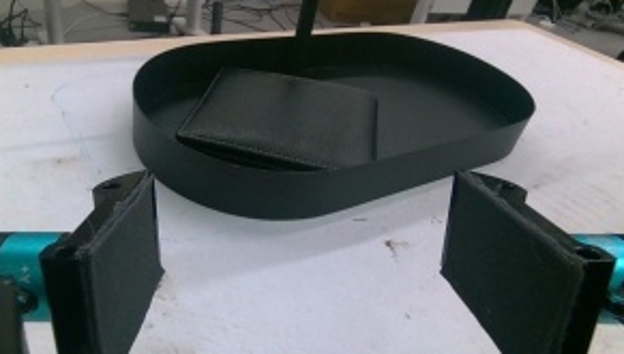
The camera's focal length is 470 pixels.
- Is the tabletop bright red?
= No, it's white.
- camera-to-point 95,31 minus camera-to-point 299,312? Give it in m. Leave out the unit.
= 1.771
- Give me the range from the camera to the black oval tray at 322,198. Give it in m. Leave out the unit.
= 0.239
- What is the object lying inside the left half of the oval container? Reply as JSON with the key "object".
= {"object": "black wallet"}
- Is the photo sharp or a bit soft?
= The photo is a bit soft and grainy, with fine detail not very crisp.
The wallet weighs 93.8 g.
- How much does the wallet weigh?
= The wallet weighs 93.8 g.
